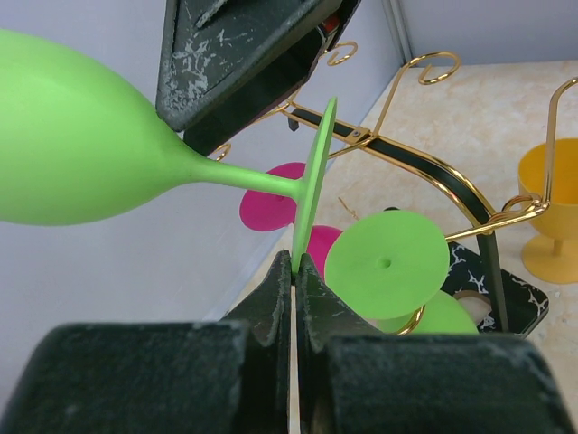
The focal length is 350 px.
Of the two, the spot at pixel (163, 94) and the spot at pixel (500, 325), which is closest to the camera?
spot at pixel (163, 94)
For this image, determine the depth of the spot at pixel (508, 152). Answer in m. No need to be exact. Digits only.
0.57
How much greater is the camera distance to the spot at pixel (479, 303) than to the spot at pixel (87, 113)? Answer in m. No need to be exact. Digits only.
0.32
